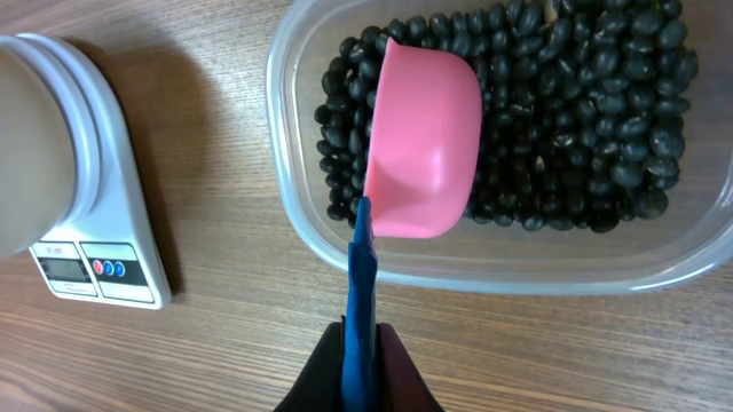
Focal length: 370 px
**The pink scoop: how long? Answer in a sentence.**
It comes to about 7.0 cm.

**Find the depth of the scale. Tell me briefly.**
30.4 cm from the camera.

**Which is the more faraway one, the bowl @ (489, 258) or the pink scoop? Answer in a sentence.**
The bowl is deeper.

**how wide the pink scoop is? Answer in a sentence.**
I'd put it at 4.1 cm.

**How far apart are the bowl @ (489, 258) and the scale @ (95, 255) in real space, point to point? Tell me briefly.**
Around 30.8 cm.

